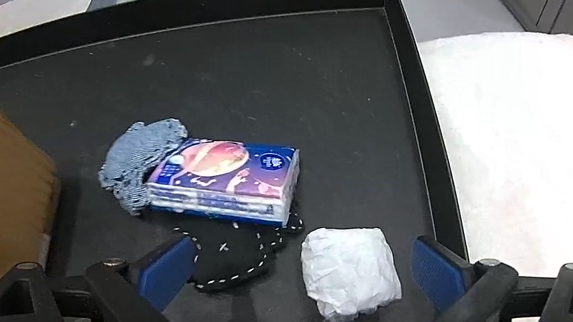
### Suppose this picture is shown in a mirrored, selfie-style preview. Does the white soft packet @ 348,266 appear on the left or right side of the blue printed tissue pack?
Left

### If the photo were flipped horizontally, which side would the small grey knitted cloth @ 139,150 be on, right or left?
Right

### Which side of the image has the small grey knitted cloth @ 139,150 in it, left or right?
Left

